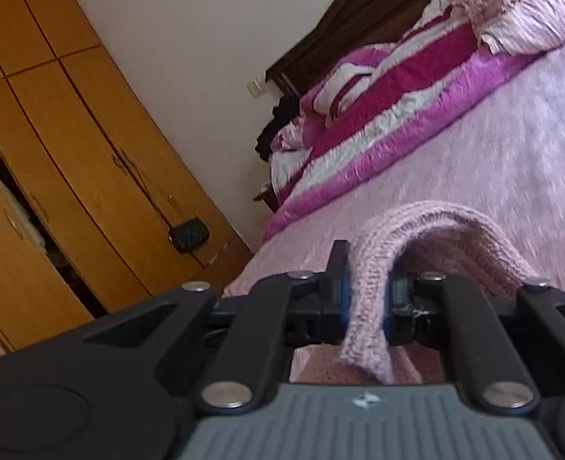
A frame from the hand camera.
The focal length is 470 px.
Of the surface at (x=279, y=106) and the surface at (x=248, y=171), nearest the camera position is the surface at (x=279, y=106).
Of the surface at (x=230, y=105) and the surface at (x=436, y=43), nearest the camera position is the surface at (x=436, y=43).
Of the surface at (x=227, y=154) and the surface at (x=78, y=178), nearest the camera position is the surface at (x=78, y=178).
In the real scene, the surface at (x=248, y=171) and the surface at (x=436, y=43) are separated by 1.48 m, point to point.
The picture puts the surface at (x=33, y=149) at a depth of 2.18 m.
